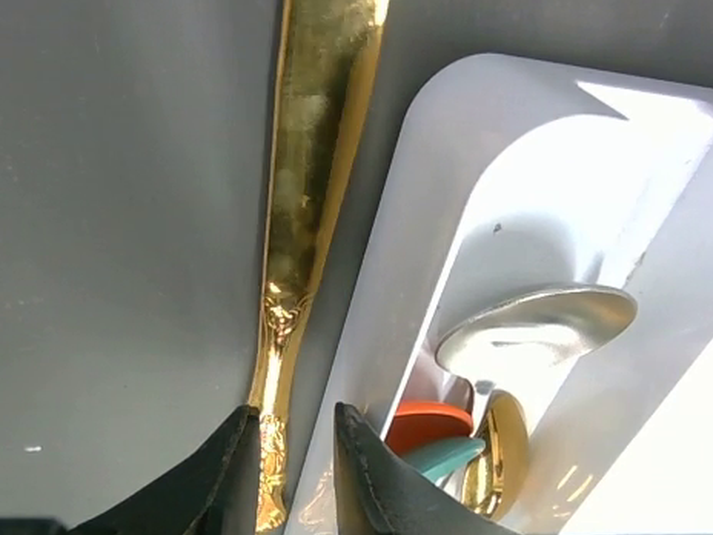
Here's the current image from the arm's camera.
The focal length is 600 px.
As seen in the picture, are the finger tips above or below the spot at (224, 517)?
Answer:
above
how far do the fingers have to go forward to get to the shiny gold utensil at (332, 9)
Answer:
38 millimeters
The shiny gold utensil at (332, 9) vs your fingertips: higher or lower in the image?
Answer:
higher
